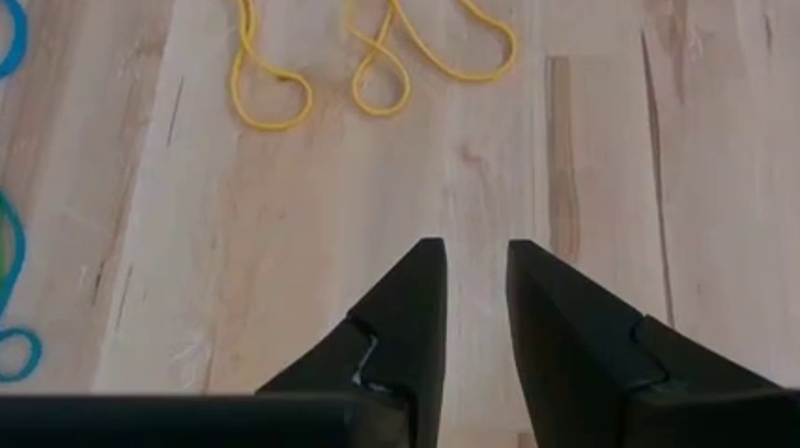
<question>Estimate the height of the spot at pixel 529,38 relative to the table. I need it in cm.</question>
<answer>0.0 cm</answer>
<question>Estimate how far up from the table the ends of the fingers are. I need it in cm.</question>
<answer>13.1 cm</answer>
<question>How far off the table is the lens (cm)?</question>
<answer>24.0 cm</answer>
